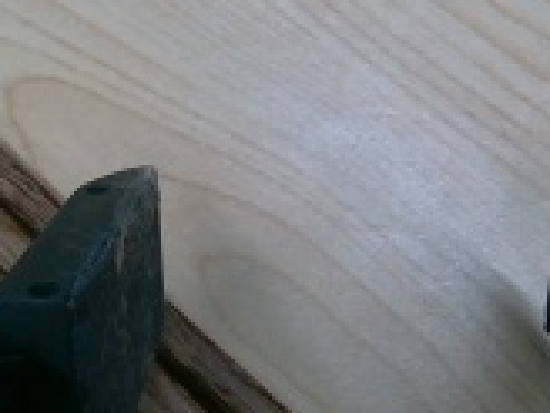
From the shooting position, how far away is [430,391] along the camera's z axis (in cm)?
10.6

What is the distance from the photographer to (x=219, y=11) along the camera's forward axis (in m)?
0.140

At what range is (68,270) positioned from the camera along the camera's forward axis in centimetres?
7.0

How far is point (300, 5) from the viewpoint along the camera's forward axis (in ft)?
0.458

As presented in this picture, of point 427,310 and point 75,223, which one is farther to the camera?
point 427,310

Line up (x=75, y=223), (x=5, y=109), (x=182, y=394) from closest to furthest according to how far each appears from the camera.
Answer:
(x=75, y=223)
(x=182, y=394)
(x=5, y=109)

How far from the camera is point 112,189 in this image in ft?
0.290

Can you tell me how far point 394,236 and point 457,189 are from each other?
14 mm

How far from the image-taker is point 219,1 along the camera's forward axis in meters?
0.141

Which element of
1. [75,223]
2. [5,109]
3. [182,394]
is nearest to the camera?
[75,223]

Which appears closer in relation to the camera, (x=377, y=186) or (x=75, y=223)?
(x=75, y=223)

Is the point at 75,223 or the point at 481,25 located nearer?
the point at 75,223

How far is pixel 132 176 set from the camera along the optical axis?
9.3cm

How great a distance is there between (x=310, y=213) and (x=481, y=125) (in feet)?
0.112

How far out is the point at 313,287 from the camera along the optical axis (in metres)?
0.114

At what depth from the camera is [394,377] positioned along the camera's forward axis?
10.8cm

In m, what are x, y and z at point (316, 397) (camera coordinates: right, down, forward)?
(0.006, 0.028, 0.107)

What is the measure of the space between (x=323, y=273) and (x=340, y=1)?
5.6 cm

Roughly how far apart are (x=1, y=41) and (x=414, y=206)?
0.274 ft

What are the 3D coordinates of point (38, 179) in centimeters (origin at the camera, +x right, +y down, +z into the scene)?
(-4.0, -0.5, 12.6)

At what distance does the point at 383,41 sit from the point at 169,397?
7.4cm

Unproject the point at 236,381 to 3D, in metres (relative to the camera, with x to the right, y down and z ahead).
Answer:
(-0.006, 0.026, 0.108)
